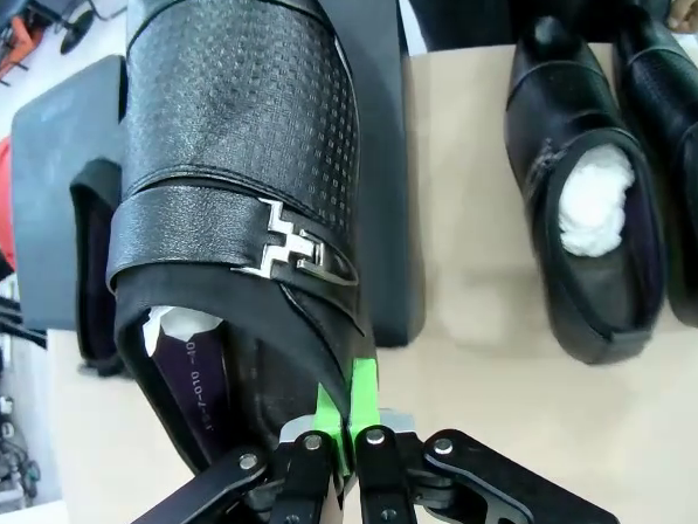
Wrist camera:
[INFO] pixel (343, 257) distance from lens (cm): 14.2
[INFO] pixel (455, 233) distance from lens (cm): 31.8
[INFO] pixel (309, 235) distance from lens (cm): 13.0
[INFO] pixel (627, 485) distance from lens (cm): 24.1
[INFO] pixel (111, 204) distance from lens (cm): 19.1
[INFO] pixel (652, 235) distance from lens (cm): 20.3
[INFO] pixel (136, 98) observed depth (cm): 13.3
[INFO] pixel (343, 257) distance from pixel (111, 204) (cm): 13.1
